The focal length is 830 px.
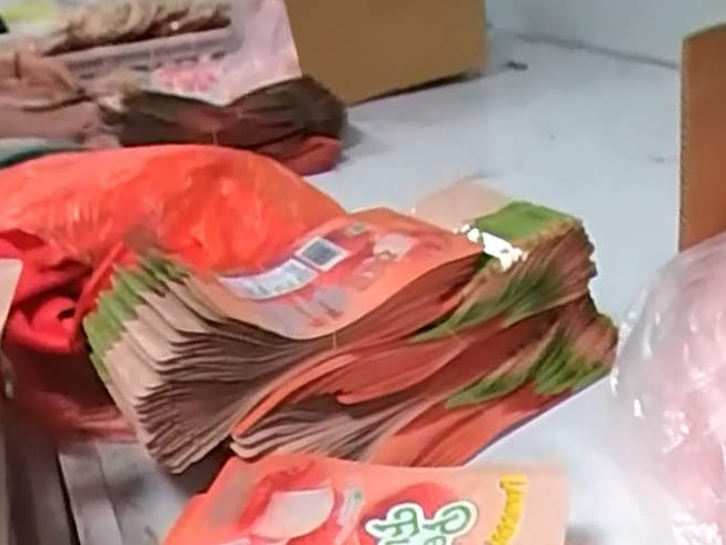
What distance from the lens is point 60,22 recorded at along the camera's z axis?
47.04 inches

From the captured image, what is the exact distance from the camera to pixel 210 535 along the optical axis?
1.528ft

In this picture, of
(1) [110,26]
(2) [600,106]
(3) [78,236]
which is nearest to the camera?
(3) [78,236]

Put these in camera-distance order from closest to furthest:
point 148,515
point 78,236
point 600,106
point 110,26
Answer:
1. point 148,515
2. point 78,236
3. point 600,106
4. point 110,26

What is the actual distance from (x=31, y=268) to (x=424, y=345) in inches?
11.50

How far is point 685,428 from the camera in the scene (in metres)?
0.377

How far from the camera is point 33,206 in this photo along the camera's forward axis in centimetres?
67.1

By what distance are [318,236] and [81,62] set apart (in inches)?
29.85

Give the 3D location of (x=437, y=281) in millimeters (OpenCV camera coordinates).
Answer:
(51, 6, 560)

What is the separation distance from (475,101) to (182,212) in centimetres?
48.6

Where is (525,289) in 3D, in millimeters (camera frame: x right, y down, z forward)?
(114, 12, 580)

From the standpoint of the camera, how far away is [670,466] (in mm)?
382

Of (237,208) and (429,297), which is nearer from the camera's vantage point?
(429,297)

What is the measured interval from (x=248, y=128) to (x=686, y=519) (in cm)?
74.5

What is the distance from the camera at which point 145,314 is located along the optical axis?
1.753 ft

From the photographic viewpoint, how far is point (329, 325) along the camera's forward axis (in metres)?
0.545

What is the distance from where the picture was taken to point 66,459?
1.982ft

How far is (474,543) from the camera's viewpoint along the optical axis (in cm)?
41.3

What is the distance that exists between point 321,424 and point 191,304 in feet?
0.367

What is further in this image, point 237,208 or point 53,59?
point 53,59

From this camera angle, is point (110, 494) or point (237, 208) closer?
point (110, 494)

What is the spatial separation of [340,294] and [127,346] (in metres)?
0.145

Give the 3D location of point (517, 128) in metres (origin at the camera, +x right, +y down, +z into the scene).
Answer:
(0.194, -0.181, 1.034)
